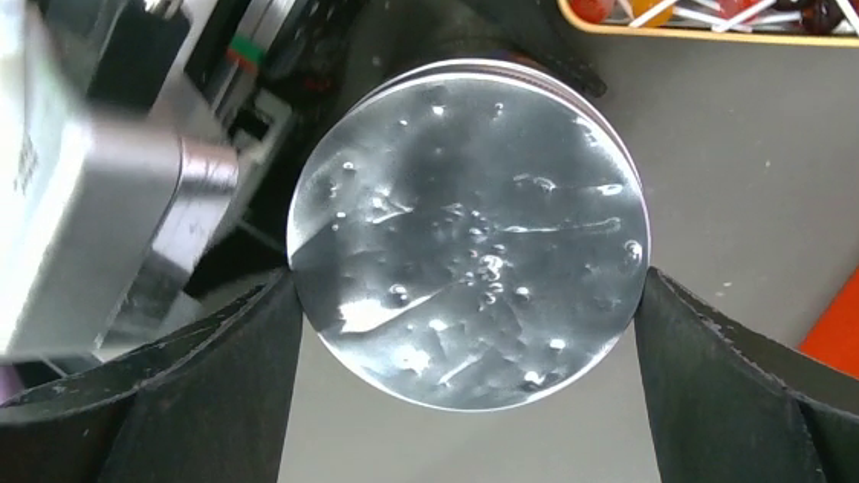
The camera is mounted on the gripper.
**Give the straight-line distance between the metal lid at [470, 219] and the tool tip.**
approx. 2.2 cm

